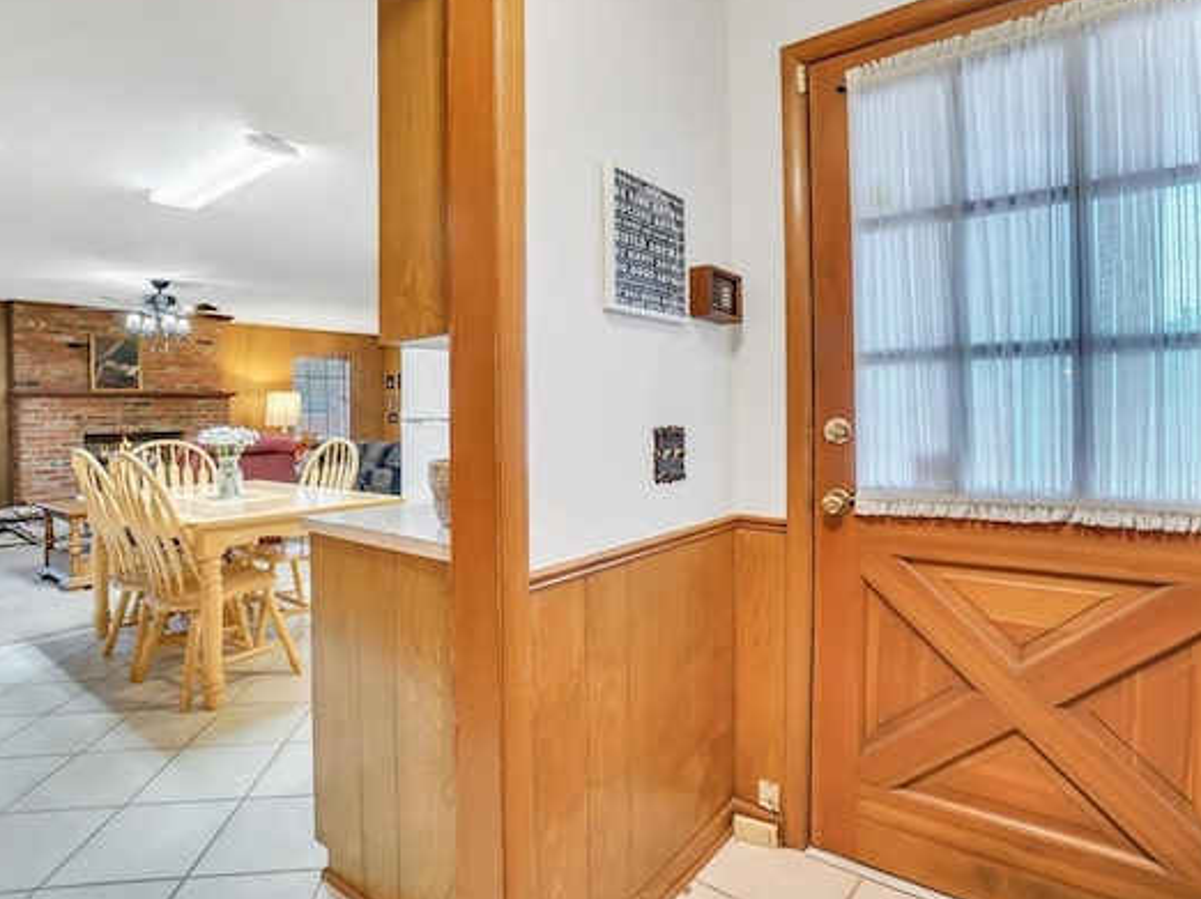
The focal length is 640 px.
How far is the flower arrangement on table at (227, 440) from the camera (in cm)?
332.6
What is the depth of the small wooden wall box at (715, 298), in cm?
162.9
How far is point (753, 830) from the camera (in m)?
1.759
